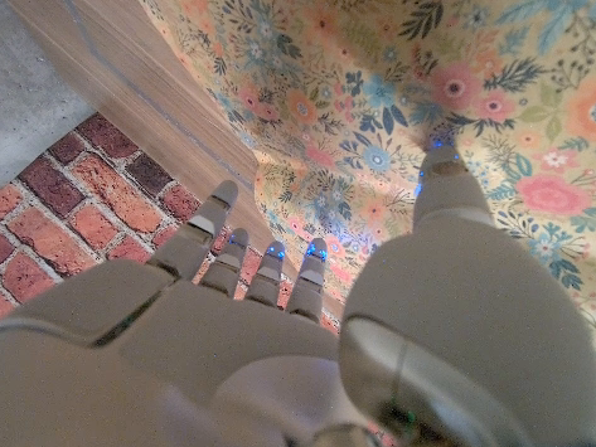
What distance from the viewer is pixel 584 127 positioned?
0.088 m

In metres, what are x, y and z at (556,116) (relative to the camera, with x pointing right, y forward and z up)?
(0.077, 0.089, 0.029)

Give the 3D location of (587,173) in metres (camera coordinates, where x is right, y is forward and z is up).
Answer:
(0.091, 0.094, 0.014)

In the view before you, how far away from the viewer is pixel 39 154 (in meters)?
0.536

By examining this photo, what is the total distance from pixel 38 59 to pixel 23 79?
45 mm

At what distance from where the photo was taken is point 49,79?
1.786 feet

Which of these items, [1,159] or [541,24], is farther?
[1,159]

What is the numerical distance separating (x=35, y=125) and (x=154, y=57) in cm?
52.6

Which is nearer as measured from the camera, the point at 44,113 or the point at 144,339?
the point at 144,339

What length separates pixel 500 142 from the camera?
0.101 meters

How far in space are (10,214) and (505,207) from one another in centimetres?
71.8

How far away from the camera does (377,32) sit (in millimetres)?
100

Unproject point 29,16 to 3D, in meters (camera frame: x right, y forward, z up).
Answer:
(-0.399, 0.403, 0.283)

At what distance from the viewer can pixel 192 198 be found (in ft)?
1.931

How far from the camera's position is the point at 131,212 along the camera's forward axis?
1.799 ft

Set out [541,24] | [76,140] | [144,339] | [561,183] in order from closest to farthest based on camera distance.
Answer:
[144,339] < [541,24] < [561,183] < [76,140]

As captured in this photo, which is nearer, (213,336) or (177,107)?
(213,336)

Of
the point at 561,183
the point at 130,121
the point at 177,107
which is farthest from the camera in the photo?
the point at 130,121

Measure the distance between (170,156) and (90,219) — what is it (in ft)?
0.703

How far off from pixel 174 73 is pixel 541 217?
11.36 inches

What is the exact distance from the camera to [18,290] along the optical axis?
0.465m

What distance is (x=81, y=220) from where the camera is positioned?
0.518 meters

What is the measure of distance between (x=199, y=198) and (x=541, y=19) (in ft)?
1.857
